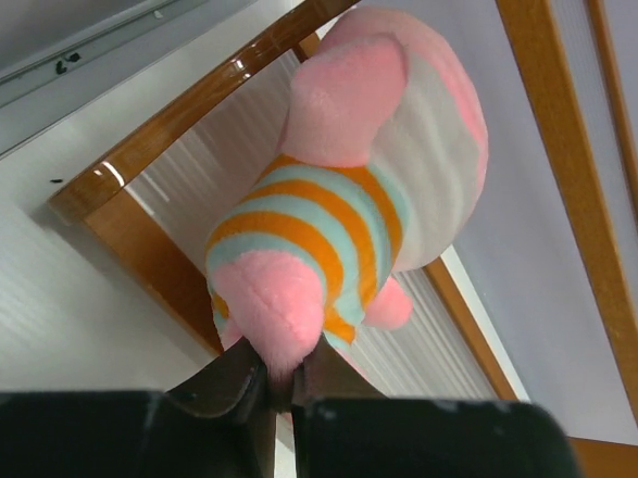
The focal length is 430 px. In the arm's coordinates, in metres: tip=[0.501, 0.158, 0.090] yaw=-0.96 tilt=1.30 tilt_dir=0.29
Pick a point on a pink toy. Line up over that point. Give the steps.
Pink toy: at (372, 184)
Where the gripper would land: (292, 314)
Offset right in the picture ~ 0.005 m
Offset up in the picture ~ 0.042 m
Picture right, in the arm's axes = (cos(yaw), sin(yaw)) = (cos(-0.96), sin(-0.96)) = (0.574, -0.819)
Picture up, in the arm's axes = (-sin(yaw), cos(yaw)) = (0.819, 0.574)
Move = offset right * picture right + offset up * picture up = 0.005 * (0.574, -0.819) + 0.042 * (0.819, 0.574) = (0.037, 0.020) m
Goal = tip + move = (0.501, 0.158) + (0.037, 0.020) = (0.538, 0.178) m
Distance to move = sqrt(0.037**2 + 0.020**2) = 0.042 m
Lined up to begin with (within 0.02 m)? 0.042 >= 0.02, so no
